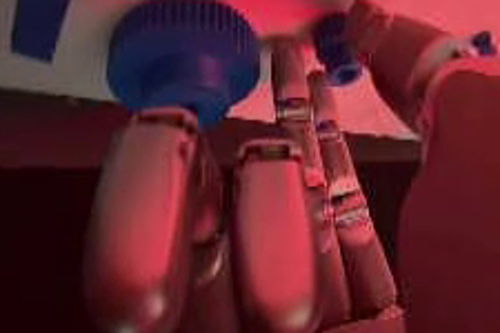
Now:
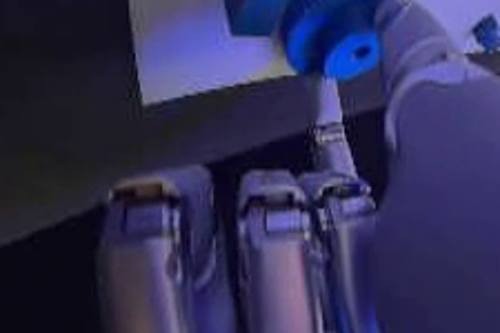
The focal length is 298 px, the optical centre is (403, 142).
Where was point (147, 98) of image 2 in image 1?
out of view
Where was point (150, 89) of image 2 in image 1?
out of view
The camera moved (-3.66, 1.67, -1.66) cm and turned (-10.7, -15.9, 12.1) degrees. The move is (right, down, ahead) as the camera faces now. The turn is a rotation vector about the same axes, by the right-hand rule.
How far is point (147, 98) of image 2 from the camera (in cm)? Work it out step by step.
In image 1: out of view, so can't triangulate
Estimated depth ≈ 10.1 cm
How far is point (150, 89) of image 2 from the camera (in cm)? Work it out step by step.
In image 1: out of view, so can't triangulate
Estimated depth ≈ 9.8 cm
